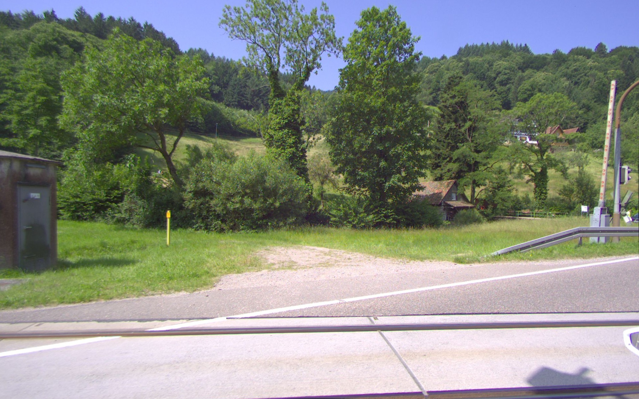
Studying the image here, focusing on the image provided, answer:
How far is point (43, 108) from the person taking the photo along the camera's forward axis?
26185 mm

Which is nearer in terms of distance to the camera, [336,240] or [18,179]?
[18,179]

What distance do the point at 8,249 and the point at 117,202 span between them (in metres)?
19.6

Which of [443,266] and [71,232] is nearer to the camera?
[443,266]

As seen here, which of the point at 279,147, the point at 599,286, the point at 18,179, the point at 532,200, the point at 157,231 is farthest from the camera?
the point at 532,200

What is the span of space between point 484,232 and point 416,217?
30.5 ft

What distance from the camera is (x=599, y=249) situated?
31.0 feet

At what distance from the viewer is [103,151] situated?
20544 mm

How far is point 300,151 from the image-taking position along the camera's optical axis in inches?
1086

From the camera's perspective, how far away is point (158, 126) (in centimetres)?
2187

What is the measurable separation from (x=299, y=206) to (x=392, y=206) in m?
11.4

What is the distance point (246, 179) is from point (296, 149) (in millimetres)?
10255

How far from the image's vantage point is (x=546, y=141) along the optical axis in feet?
186

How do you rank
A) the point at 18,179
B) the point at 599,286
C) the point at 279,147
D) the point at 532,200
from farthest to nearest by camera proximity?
the point at 532,200, the point at 279,147, the point at 18,179, the point at 599,286

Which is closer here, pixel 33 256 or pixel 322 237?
pixel 33 256

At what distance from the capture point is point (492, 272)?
264 inches

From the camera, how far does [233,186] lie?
18.2 meters

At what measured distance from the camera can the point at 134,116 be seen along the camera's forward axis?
20.4 meters

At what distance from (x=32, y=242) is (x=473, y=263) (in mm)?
9839

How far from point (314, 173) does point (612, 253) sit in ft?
176

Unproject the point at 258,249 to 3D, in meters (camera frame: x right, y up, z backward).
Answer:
(-2.11, -1.53, -10.97)

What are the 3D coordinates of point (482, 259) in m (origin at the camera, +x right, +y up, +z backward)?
(3.98, -1.37, -8.14)

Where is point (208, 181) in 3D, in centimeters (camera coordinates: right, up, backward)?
(-641, 114, -1858)
